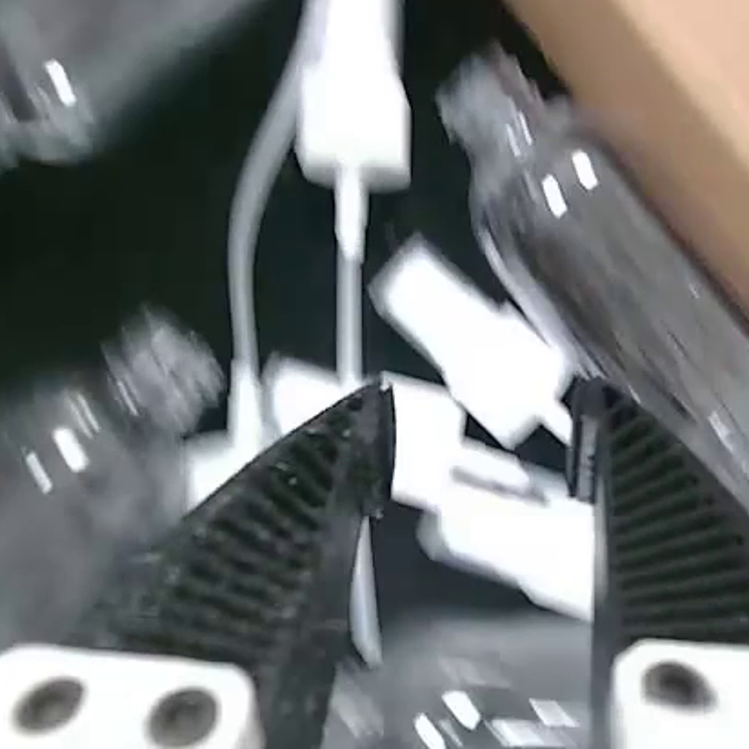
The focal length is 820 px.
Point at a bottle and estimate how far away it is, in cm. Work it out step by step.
Position in the image: (593, 268)
Opposite edges: (582, 364), (694, 262)
Span in pixels = sqrt((694 - 582)^2 + (364 - 262)^2) = 151 px
Real span ≈ 3.3 cm
Depth = focal length * real span / span in pixels = 820 * 3.3 / 151 = 17.9 cm
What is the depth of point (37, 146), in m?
0.186
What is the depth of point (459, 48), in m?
0.190
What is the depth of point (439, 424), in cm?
18.9
